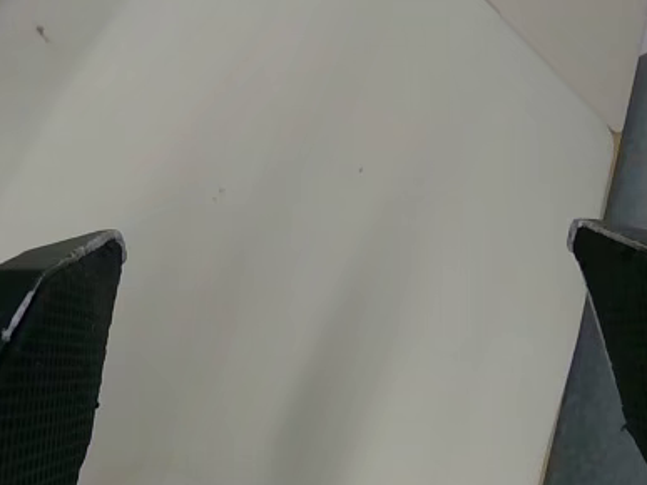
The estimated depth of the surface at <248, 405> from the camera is 9 inches.
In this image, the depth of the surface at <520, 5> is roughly 15 inches.
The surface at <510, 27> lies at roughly 15 inches from the camera.
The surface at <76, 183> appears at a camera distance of 8 inches.
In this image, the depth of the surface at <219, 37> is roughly 10 inches.
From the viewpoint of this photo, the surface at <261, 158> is 10 inches away.
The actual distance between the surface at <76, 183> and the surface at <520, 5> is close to 11 inches.
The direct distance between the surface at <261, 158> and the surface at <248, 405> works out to 3 inches.
